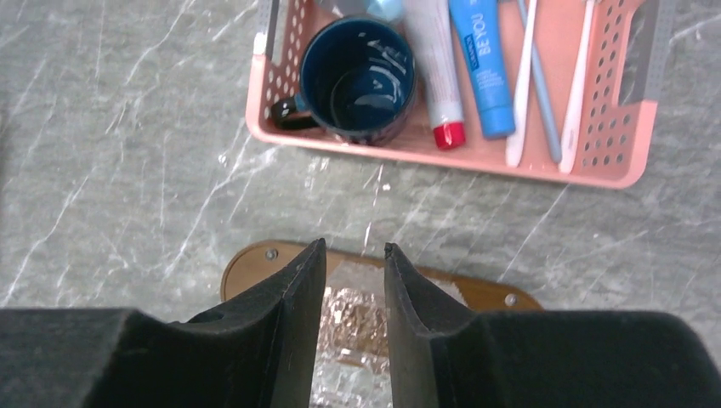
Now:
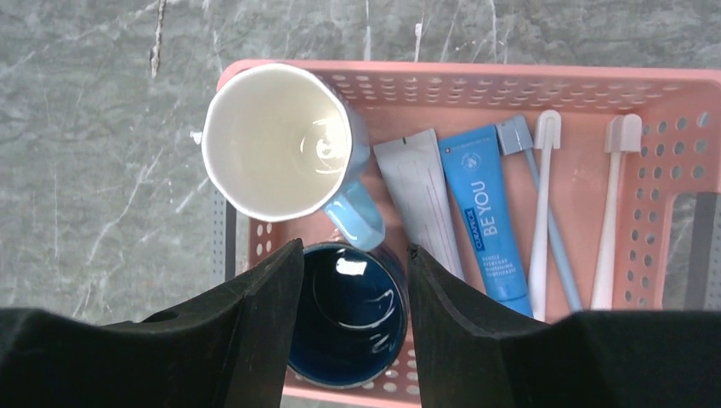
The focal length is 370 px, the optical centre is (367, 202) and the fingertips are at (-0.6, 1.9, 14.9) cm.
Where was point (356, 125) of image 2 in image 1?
out of view
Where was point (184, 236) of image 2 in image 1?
[218, 62]
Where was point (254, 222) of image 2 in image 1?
[291, 14]
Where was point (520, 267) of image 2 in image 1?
[507, 82]
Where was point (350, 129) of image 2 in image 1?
out of view
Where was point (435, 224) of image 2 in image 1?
[440, 46]
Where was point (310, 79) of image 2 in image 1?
out of view
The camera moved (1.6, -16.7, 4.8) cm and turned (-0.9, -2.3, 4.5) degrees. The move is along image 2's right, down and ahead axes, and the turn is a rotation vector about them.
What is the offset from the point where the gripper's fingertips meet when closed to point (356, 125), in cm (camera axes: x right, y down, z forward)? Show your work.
In image 1: out of view, so can't triangulate
Depth by eye ≈ 22.2 cm
Right of the camera = (x - centre x) · depth / focal length = (356 - 367) · 22.2 / 370 = -0.7 cm
Down from the camera = (y - centre y) · depth / focal length = (125 - 202) · 22.2 / 370 = -4.6 cm
Offset = (right, down, depth) - fingertips = (-0.7, -4.6, 22.2) - (-0.6, 1.9, 14.9) = (-0.1, -6.5, 7.3) cm
Would the fingertips close on that exact spot? no
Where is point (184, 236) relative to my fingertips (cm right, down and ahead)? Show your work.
In image 1: (218, 62)
Lens distortion: small
With the camera's turn undone = (218, 62) rotated by (0.9, 2.3, -4.5) degrees = (224, 69)
Shift in y = 69 - 236 = -167 px
Pixels from centre = 69 - 202 = -133 px
Depth = (focal length · move down - pixels from centre · move ahead) / shift = (370 · (-16.7) - (-133) · 4.8) / (-167) = (-6179 - (-638.4)) / (-167) = -5540.6 / (-167) = 33.2 cm
Right of the camera = (x - centre x) · depth / focal length = (184 - 367) · 33.2 / 370 = -16.4 cm
Down from the camera = (y - centre y) · depth / focal length = (236 - 202) · 33.2 / 370 = 3.1 cm
Offset = (right, down, depth) - fingertips = (-16.4, 3.1, 33.2) - (-0.6, 1.9, 14.9) = (-15.8, 1.2, 18.3) cm
Would the fingertips close on that exact spot? no
